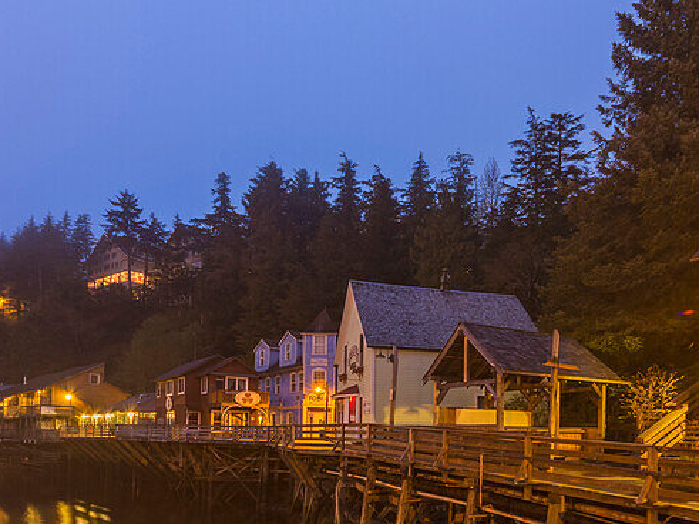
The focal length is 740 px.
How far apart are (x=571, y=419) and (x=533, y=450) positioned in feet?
46.1

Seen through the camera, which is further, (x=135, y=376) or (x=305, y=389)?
(x=135, y=376)

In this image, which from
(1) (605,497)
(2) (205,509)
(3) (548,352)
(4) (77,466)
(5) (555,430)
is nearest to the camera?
(1) (605,497)

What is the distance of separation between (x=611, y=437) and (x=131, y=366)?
63534 millimetres

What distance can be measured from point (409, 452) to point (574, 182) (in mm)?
16918

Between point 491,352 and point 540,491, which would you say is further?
point 491,352

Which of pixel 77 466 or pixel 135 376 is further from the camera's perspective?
pixel 135 376

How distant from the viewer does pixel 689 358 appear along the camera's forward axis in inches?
1006

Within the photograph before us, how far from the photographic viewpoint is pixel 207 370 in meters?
54.6

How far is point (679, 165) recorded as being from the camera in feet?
85.0

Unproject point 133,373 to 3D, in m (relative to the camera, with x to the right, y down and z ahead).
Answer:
(-22.70, 12.02, 79.14)

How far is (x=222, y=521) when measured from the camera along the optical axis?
103 ft

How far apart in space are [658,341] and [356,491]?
1185 cm

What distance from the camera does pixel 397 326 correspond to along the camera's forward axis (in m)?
35.0

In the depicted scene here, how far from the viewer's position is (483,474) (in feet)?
46.9

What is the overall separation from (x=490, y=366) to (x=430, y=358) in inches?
577

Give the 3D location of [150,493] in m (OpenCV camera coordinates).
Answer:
(-11.58, 13.64, 43.36)

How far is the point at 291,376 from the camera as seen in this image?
47.6 metres

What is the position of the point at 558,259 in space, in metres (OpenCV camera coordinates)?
(8.48, -0.03, 29.50)

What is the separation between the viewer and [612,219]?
28.2m

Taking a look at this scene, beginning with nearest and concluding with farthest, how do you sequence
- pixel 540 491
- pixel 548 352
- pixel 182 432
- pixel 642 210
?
pixel 540 491 → pixel 548 352 → pixel 642 210 → pixel 182 432

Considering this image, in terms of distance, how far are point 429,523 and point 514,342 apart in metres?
5.71

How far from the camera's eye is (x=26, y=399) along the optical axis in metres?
75.6
